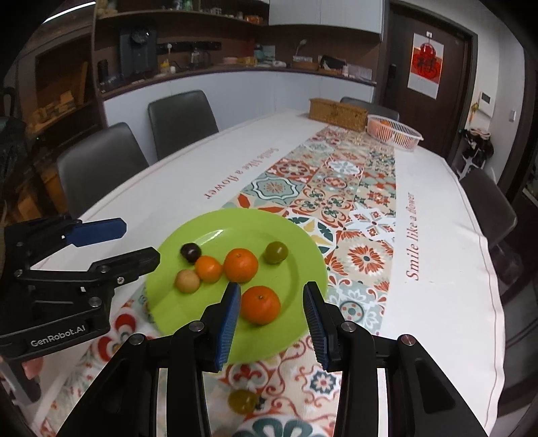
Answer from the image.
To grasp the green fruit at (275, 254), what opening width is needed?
1.2 inches
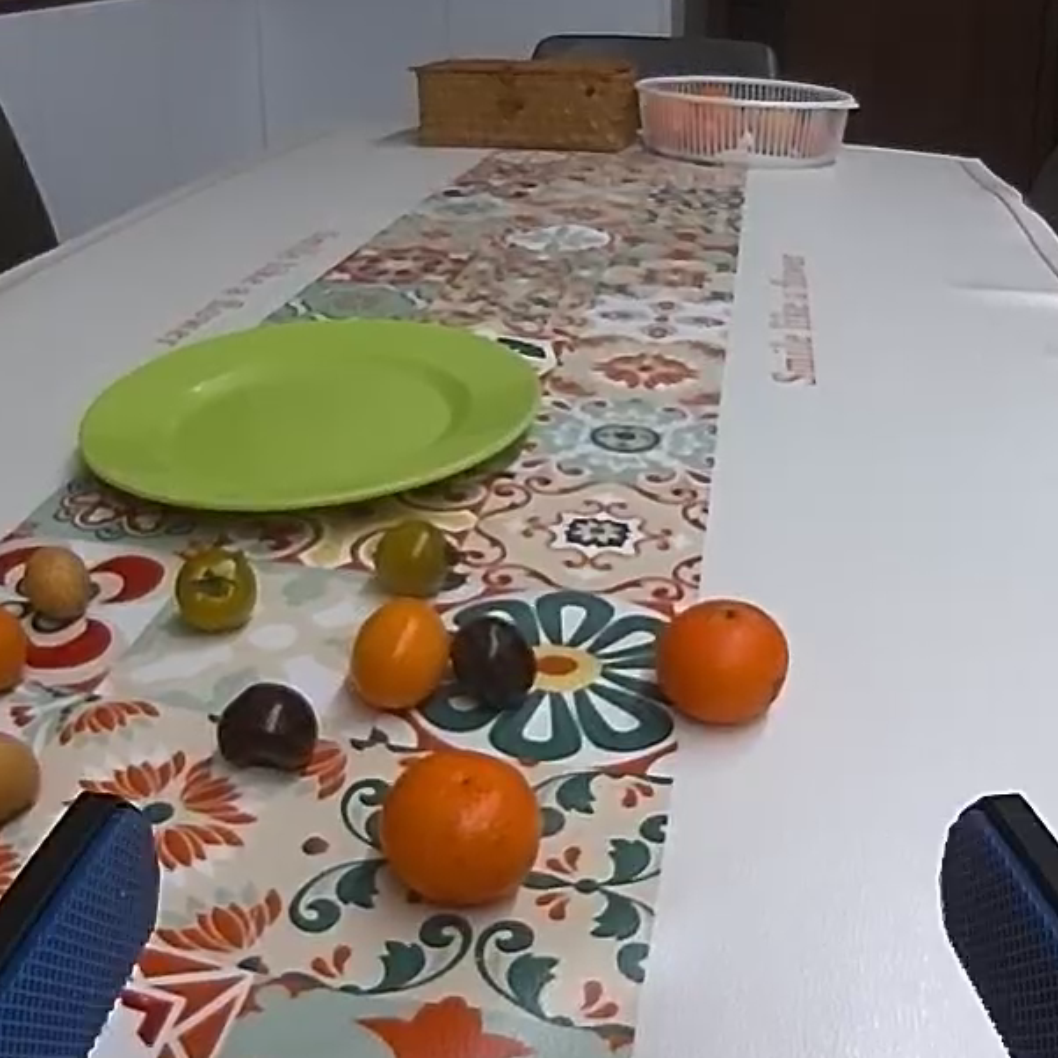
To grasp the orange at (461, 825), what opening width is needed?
1.6 inches
